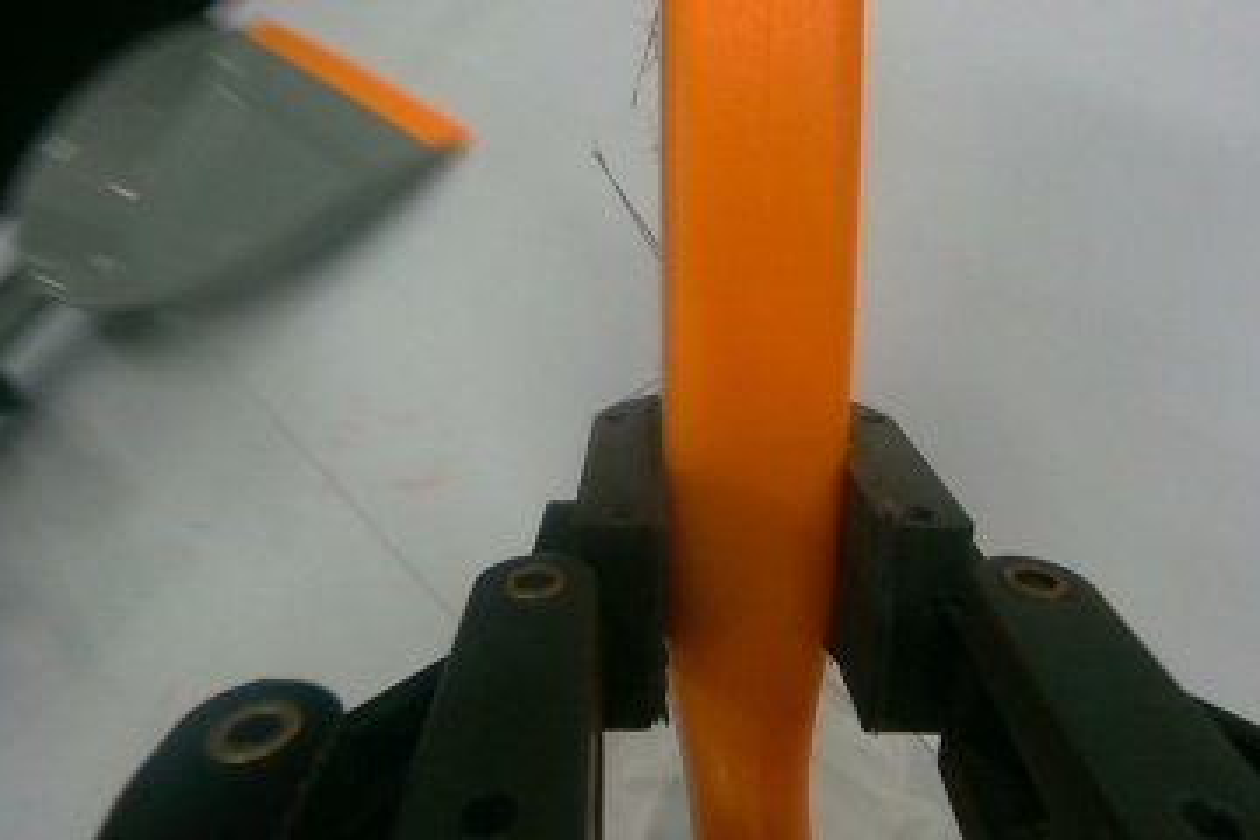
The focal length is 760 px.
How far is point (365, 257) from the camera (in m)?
0.28
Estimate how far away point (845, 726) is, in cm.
17.2
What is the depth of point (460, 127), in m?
0.29
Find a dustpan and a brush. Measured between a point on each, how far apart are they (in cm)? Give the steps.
Dustpan: at (194, 166), depth ≈ 33.7 cm
Brush: at (761, 264), depth ≈ 8.3 cm
Difference across the image ≈ 24.3 cm
Depth difference = 33.7 − 8.3 = 25.4 cm
Straight-line distance = √(difference across the image² + depth difference²) = √(24.3² + 25.4²) = 35.2 cm
